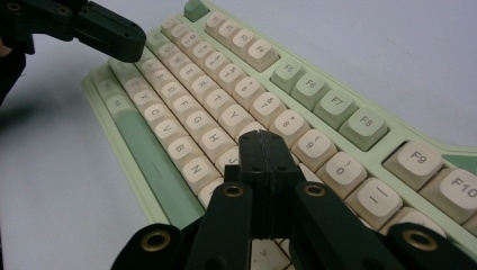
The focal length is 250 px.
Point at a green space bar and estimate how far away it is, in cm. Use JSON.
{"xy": [181, 205], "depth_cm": 13.0}
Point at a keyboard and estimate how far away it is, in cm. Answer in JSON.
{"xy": [216, 84], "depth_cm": 17.0}
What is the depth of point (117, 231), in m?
0.157
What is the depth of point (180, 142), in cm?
15.0
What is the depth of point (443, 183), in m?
0.103
